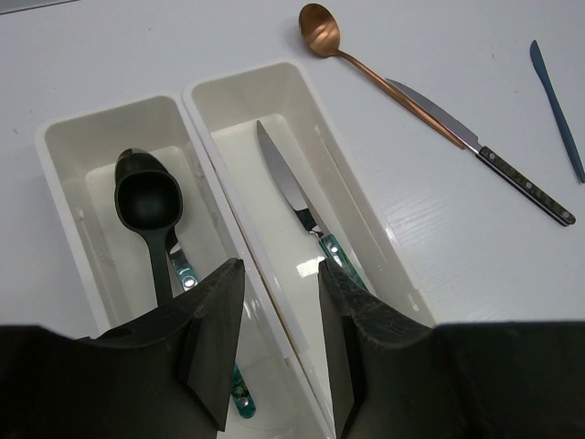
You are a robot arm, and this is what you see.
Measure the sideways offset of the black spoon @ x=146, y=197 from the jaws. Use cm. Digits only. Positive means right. -10.1
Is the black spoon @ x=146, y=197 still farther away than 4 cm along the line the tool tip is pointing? Yes
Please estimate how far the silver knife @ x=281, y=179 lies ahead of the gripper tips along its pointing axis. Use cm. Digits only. 13.9
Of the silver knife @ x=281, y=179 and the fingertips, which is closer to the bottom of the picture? The fingertips
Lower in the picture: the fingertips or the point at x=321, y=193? The fingertips
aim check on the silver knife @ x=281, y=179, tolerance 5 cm No
